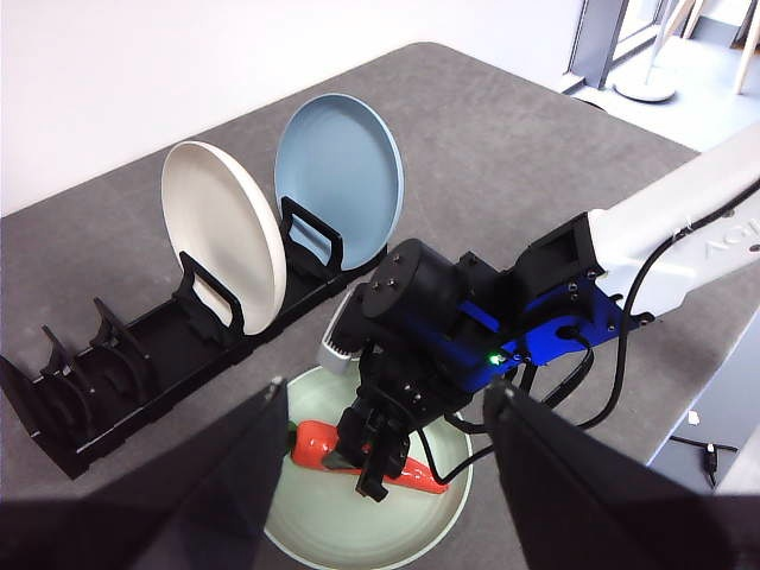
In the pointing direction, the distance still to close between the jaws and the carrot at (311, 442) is 29.2 centimeters.
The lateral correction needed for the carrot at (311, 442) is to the left.
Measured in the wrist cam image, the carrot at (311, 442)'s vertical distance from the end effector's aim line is 23.2 centimeters down.
